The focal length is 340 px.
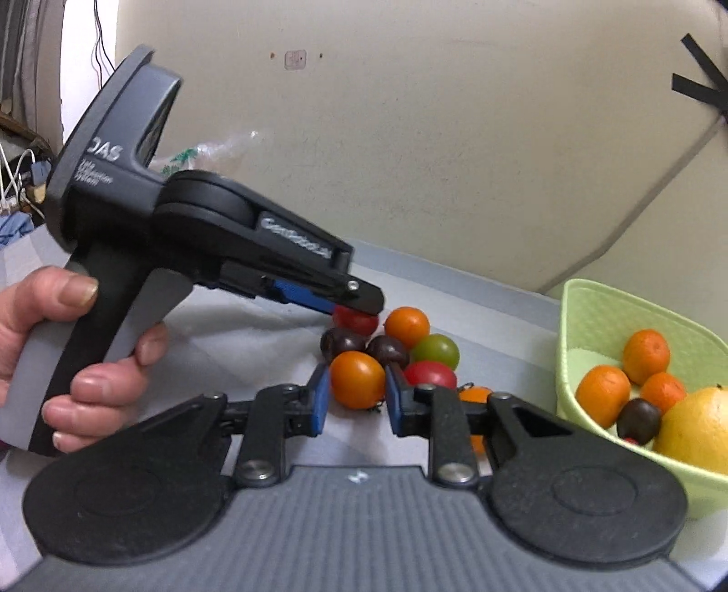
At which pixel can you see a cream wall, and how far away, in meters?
[455,136], 0.301 meters

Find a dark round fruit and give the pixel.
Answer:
(638,420)

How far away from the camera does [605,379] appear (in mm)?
146

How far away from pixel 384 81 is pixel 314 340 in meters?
0.274

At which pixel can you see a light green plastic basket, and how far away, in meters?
(591, 310), 0.218 meters

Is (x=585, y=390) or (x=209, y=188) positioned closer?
(x=209, y=188)

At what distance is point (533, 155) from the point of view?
0.272 meters

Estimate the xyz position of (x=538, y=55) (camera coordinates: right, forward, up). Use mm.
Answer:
(164, 221, 220)

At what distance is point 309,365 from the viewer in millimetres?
209

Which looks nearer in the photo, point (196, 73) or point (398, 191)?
point (398, 191)

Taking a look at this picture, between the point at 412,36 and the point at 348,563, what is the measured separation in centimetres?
38.3

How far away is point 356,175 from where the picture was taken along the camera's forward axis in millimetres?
374

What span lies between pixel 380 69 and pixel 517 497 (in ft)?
1.230

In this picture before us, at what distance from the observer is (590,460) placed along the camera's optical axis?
0.051 metres

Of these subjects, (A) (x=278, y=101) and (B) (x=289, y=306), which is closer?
(B) (x=289, y=306)

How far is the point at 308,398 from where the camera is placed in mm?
102

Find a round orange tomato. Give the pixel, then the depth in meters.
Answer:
(357, 380), 0.152 meters

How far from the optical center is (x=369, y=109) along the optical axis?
0.330 m

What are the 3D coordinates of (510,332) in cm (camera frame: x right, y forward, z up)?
(12.4, 25.9, -3.3)

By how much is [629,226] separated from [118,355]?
1.298 feet

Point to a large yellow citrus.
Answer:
(696, 428)

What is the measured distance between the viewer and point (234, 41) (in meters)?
0.362
